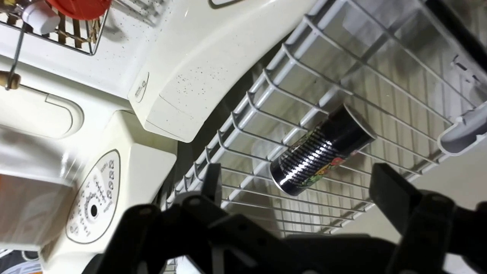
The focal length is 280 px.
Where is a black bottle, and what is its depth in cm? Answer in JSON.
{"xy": [320, 152], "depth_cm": 23.2}
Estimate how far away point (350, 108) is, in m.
0.23
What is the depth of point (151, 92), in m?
0.49
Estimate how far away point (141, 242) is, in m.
0.09
